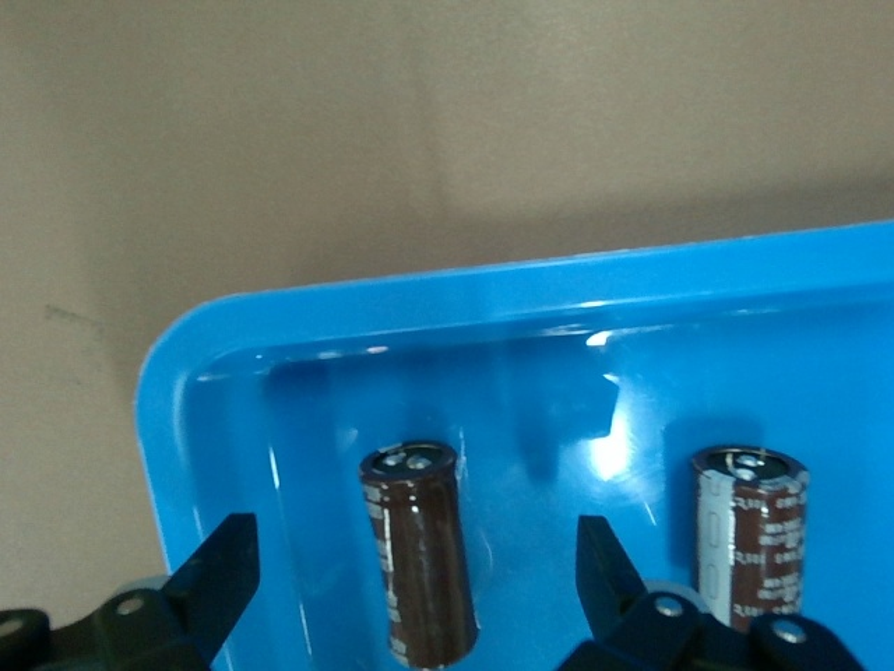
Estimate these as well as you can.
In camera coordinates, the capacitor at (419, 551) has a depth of 15.1 cm.
